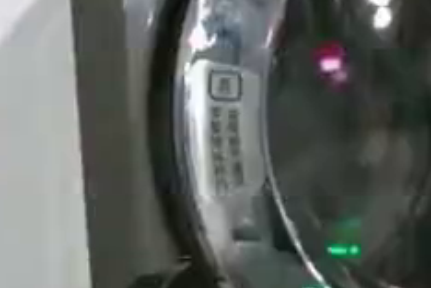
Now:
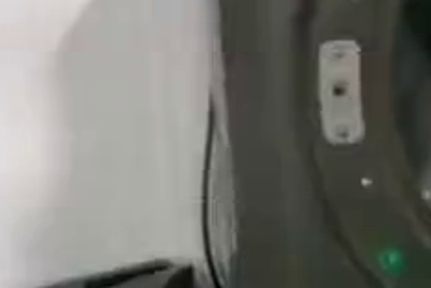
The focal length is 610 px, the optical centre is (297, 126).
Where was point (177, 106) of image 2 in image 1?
[73, 168]
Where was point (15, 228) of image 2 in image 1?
out of view
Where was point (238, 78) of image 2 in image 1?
[94, 114]
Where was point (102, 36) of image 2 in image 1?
out of view
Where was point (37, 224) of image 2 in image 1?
out of view
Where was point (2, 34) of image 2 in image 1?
out of view
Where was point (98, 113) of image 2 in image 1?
out of view
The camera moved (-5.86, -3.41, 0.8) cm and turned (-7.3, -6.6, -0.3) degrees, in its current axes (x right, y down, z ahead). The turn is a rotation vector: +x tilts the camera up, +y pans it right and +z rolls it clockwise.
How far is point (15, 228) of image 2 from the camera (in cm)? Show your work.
Match in image 1: out of view, so can't triangulate
Depth ≈ 114.8 cm
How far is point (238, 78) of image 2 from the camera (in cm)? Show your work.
Match in image 1: (94, 114)
Lens distortion: small
Without the rotation = (94, 114) rotated by (7.3, 6.6, 0.3) degrees = (168, 36)
Parallax in x = 168 − 238 = -70 px
Pixels from centre = 168 − 297 = -129 px
Depth = (focal length × move right − pixels from centre × move ahead) ÷ parallax = (610 × (-5.86) − (-129) × 0.8) ÷ (-70) = (-3574.6 − (-103.2)) ÷ (-70) = -3471.4 ÷ (-70) = 49.6 cm
